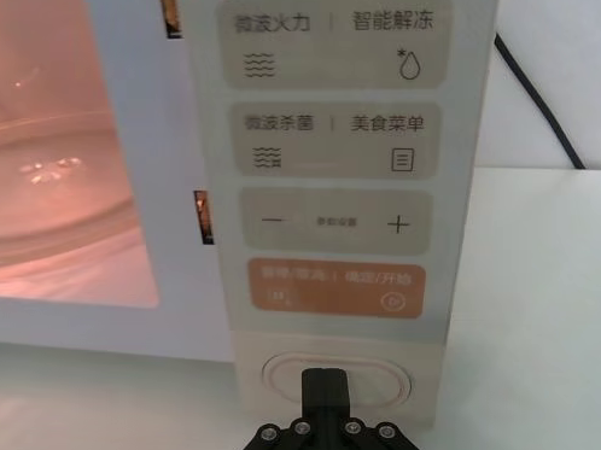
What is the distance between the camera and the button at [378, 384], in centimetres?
18.3 centimetres
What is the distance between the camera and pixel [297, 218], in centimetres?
14.7 centimetres
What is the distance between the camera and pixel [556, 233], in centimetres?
34.4 centimetres
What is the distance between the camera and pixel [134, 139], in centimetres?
14.3 centimetres
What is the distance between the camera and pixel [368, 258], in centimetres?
15.2 centimetres
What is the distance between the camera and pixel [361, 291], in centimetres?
15.9 centimetres
